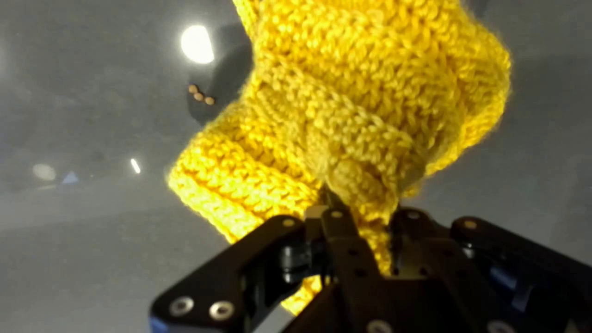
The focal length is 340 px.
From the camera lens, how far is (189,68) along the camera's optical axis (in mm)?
215

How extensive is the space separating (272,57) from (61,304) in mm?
369

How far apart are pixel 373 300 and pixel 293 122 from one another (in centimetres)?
8.6

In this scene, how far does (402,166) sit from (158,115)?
0.567ft

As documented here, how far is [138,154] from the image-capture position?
249 millimetres

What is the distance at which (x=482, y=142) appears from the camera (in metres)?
0.260

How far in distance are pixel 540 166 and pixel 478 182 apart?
0.049 meters

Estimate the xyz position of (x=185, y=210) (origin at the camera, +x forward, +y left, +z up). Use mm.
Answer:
(285, 93, -36)

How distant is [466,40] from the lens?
13.7cm

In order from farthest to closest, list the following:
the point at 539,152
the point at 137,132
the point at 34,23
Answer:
the point at 539,152, the point at 137,132, the point at 34,23

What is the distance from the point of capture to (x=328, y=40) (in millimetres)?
138

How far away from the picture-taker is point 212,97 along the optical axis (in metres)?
0.226

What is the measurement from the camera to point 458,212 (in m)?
0.305

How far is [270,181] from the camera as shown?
0.498 feet

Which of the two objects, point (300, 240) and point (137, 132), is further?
point (137, 132)

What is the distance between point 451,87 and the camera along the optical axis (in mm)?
136

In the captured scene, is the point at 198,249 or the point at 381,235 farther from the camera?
the point at 198,249

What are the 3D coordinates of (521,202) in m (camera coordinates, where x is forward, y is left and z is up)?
(0.302, -0.199, -0.031)

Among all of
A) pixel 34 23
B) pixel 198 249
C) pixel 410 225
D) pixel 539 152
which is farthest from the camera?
pixel 198 249

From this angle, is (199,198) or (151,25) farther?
(151,25)

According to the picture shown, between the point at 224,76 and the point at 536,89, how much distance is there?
0.214 m

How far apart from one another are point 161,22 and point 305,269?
165 millimetres

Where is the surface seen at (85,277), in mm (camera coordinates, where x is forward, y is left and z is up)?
(332, 206, -108)
